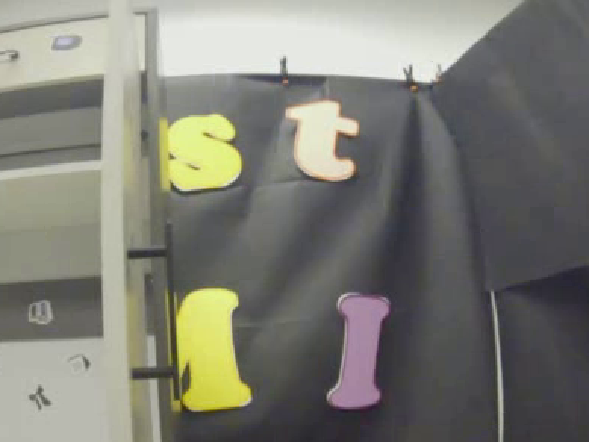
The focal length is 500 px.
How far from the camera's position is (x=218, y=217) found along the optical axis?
113.5 cm

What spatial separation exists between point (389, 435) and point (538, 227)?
637 mm

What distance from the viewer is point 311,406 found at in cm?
99.5

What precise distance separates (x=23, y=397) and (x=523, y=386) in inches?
42.01

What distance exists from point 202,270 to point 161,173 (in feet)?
1.64

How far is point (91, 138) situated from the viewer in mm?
835

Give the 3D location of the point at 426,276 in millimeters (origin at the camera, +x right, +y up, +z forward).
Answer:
(329, -141, 1167)

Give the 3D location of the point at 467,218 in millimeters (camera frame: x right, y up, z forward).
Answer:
(453, 25, 1223)

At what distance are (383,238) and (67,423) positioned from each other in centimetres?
84.9

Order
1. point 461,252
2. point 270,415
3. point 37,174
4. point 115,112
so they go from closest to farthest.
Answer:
point 115,112 < point 37,174 < point 270,415 < point 461,252

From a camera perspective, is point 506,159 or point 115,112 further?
point 506,159

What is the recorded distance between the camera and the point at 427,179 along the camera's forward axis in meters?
1.28

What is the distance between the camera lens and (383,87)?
1.40m

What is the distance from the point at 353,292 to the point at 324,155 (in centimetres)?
41.5

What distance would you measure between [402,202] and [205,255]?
52.9 cm

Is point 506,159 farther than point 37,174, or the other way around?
point 506,159

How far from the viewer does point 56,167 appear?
60.3cm

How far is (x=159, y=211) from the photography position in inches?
23.27

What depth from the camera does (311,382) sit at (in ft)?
3.33

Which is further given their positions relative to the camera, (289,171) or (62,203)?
(289,171)

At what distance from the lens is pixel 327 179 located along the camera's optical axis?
1.23m

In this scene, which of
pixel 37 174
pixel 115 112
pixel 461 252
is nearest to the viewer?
pixel 115 112

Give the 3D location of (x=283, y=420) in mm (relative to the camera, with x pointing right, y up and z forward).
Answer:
(-11, -486, 969)
